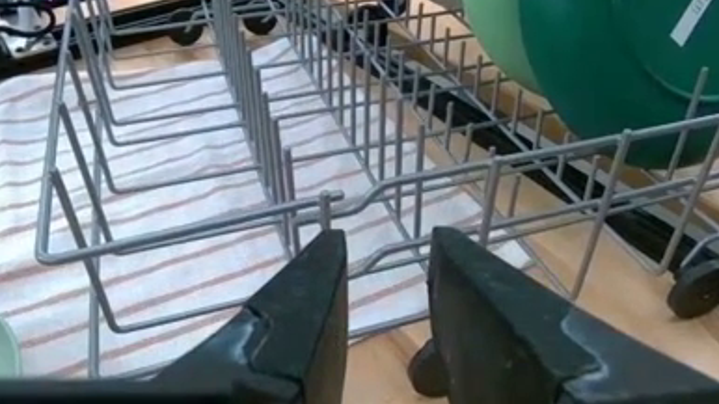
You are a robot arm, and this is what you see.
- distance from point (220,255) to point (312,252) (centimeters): 36.7
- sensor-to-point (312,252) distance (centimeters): 9.6
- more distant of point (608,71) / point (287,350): point (608,71)
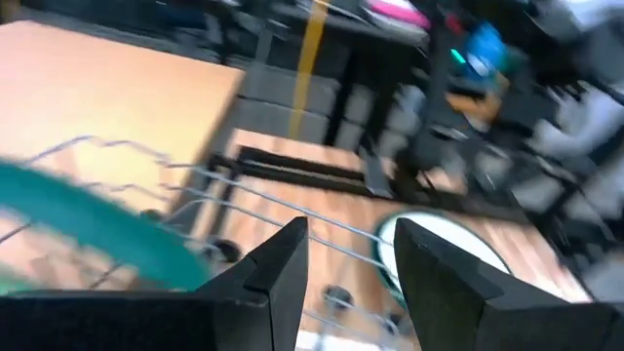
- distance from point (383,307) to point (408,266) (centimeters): 44.7
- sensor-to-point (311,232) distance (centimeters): 58.0
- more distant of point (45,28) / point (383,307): point (45,28)
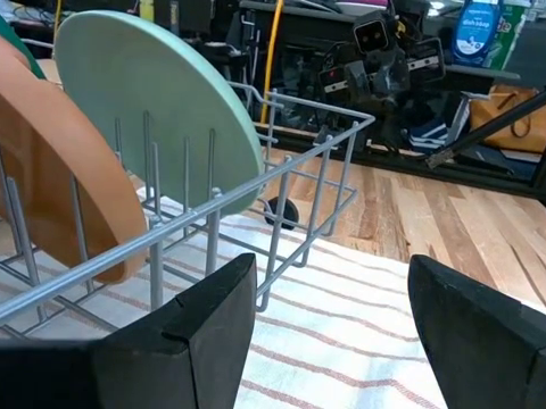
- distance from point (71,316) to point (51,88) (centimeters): 20.0
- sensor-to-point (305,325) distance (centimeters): 31.1
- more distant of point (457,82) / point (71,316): point (457,82)
